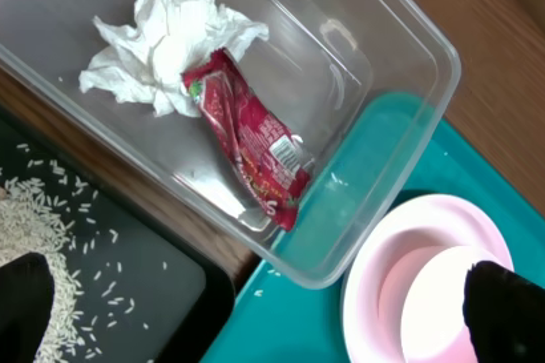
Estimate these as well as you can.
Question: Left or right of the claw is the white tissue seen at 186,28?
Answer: left

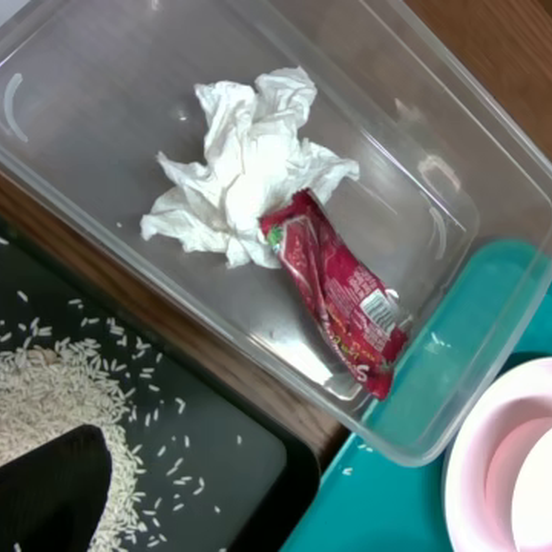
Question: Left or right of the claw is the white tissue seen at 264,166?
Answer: left

